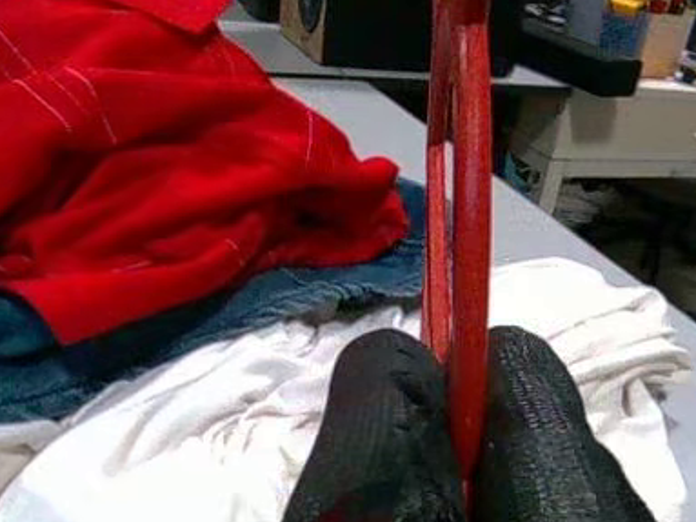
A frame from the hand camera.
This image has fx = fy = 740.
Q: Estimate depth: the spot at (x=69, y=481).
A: about 0.216 m
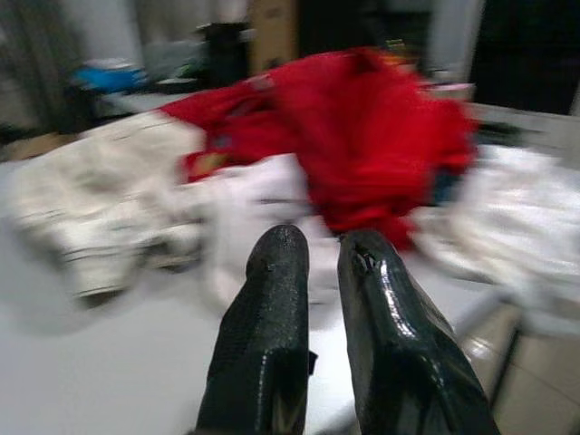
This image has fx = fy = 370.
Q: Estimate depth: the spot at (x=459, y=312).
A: about 0.284 m
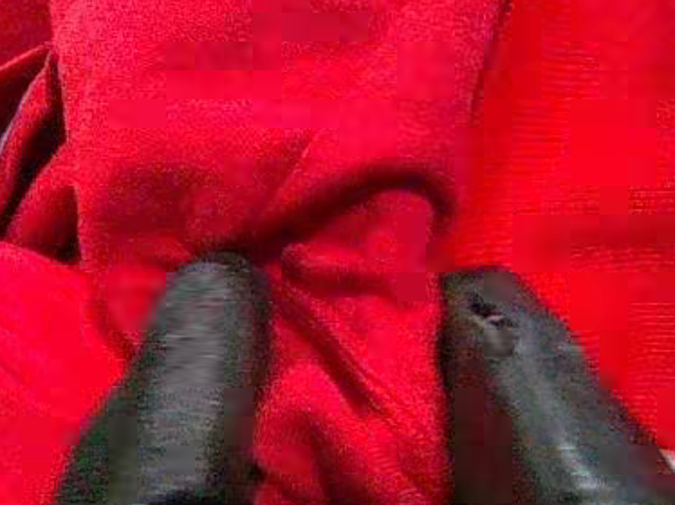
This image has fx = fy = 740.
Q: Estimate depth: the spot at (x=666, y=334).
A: about 0.103 m
